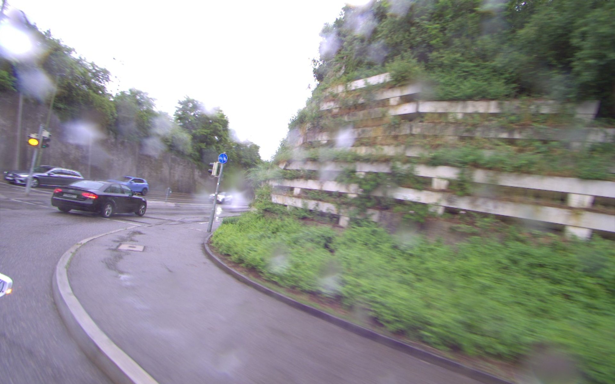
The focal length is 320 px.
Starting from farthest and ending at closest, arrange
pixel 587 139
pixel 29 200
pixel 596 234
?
1. pixel 29 200
2. pixel 587 139
3. pixel 596 234

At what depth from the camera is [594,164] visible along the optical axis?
5665 millimetres

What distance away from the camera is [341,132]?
32.2 ft

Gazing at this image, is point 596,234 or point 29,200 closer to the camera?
point 596,234

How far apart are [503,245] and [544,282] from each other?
3.50ft

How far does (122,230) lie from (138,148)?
29.2 meters

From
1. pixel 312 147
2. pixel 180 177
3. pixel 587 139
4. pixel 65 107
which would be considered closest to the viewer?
pixel 587 139

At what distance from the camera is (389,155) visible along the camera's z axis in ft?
25.5

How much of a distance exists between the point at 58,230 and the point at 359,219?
7.87m

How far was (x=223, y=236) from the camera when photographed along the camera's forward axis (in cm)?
834

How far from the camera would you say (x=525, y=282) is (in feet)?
15.9

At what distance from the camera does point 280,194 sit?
10.4 meters

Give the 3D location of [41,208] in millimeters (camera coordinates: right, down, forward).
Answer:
(-10578, 293, 12491)

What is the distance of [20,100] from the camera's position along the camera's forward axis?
75.0 feet

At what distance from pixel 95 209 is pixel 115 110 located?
2369cm

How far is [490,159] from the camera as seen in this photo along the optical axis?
6.53 meters

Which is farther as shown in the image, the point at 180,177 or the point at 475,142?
the point at 180,177

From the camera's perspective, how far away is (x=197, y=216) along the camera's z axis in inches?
822

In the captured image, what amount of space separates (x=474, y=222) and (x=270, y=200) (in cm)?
636

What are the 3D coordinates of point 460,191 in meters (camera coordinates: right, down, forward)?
(3.15, -0.18, 6.56)

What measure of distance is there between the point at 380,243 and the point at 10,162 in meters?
27.6

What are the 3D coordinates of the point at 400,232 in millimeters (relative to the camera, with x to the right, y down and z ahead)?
(1979, 650, 6791)
